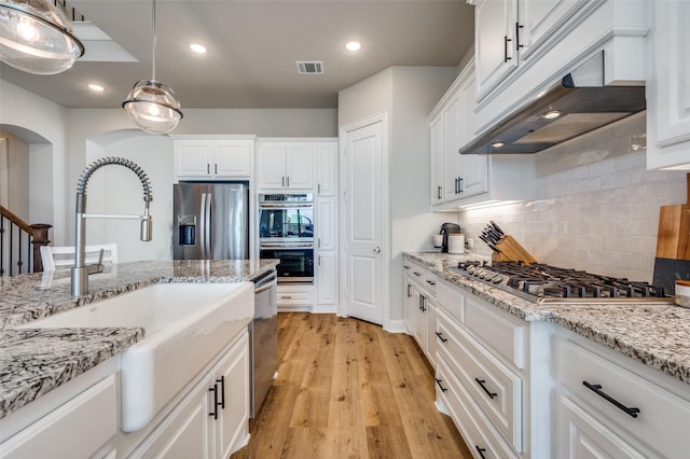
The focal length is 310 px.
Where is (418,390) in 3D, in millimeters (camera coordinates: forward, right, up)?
(2205, 524, -1145)

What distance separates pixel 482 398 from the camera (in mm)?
1347

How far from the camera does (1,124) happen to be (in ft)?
12.9

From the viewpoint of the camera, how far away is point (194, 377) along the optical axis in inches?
40.9

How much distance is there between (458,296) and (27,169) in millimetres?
6157

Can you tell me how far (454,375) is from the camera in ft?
5.53

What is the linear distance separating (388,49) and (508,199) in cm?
212

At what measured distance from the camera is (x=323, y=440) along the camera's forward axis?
5.60ft

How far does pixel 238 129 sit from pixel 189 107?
2.63 ft

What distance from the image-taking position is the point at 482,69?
1.86 meters

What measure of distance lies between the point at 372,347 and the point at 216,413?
2.00 m

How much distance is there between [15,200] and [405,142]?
222 inches

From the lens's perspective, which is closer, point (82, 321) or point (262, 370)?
point (82, 321)

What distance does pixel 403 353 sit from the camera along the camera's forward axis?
9.32 feet

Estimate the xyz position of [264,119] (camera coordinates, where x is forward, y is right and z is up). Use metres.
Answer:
(4.95, -1.28, 1.76)

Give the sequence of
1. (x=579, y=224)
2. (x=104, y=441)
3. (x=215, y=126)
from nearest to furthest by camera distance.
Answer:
(x=104, y=441) → (x=579, y=224) → (x=215, y=126)

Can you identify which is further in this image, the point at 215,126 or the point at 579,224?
the point at 215,126

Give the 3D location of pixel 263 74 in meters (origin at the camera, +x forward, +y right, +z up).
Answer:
(3.79, -0.99, 1.89)

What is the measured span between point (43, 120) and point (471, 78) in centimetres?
567

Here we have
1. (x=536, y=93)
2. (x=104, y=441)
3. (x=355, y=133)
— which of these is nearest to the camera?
(x=104, y=441)

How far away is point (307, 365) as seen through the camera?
8.54 feet

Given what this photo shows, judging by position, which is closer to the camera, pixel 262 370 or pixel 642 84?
pixel 642 84

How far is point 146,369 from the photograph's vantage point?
0.68m
